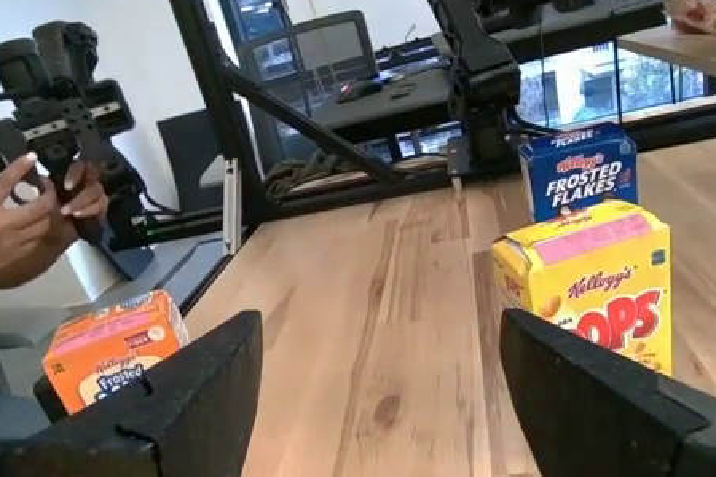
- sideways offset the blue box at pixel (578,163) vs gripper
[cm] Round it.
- Right by 16 cm
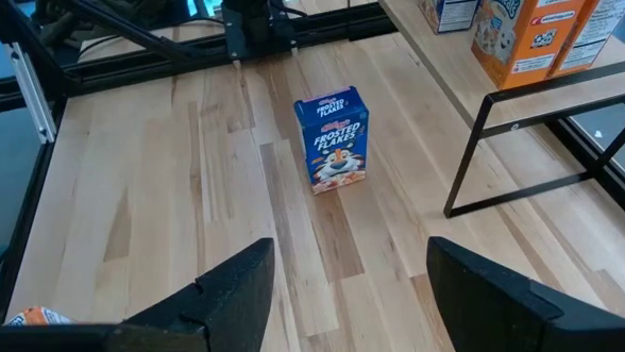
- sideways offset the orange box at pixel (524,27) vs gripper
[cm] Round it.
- Right by 15 cm
